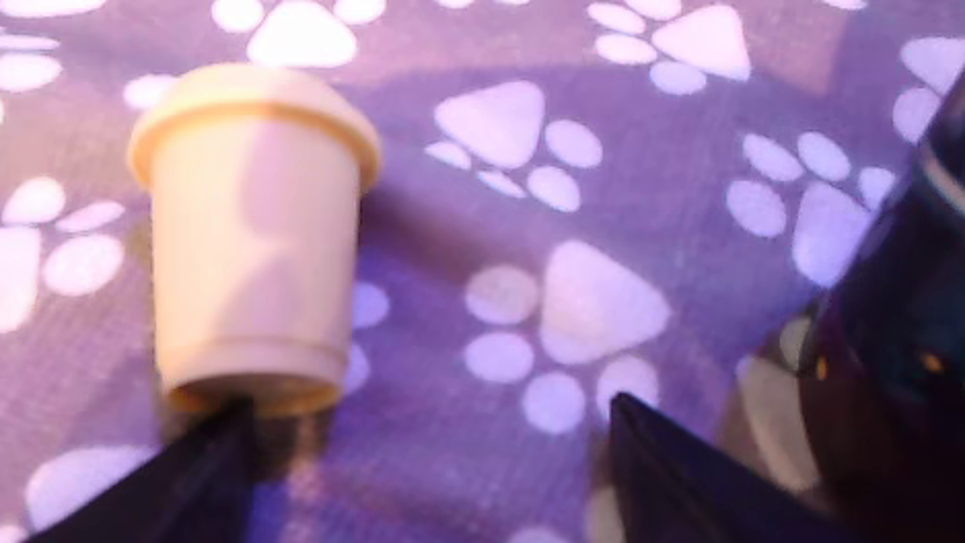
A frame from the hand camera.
the pale peach-beige coffee capsule at [254, 161] width	3 cm.
the pale peach-beige coffee capsule at [254, 161] z distance from camera	12 cm.
physical length of the pale peach-beige coffee capsule at [254, 161]	4 cm.
